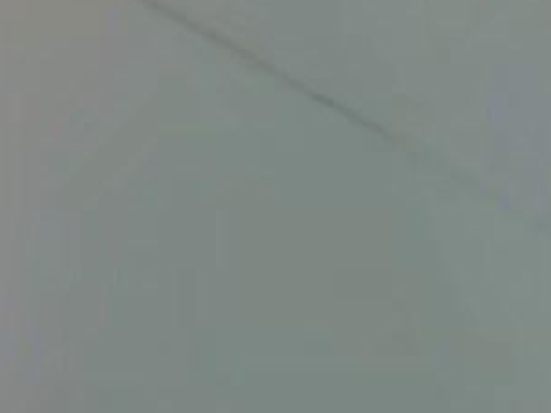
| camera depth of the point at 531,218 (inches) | 17.2 |
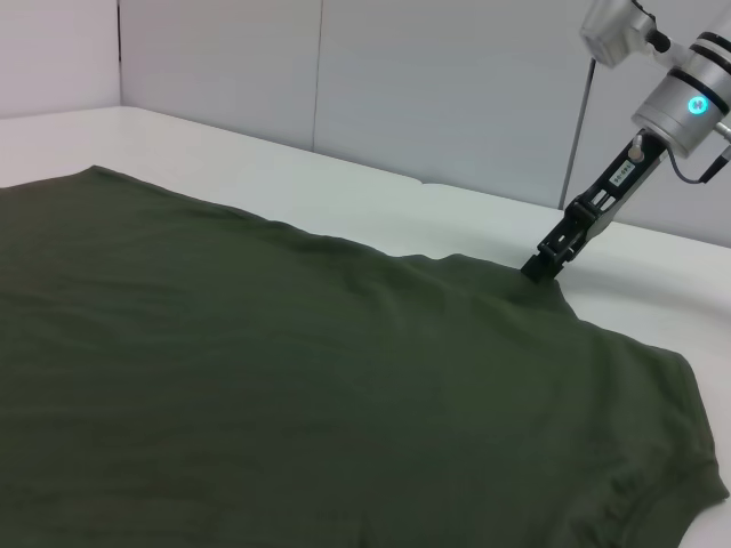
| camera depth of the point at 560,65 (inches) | 31.3 |
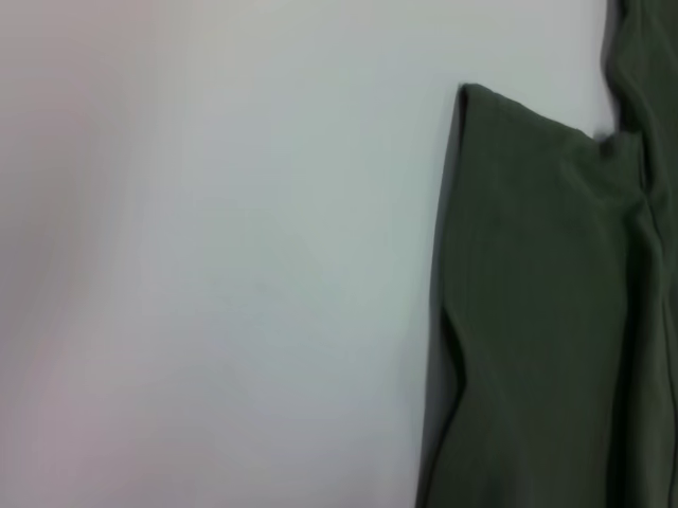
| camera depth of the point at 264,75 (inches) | 7.8 |
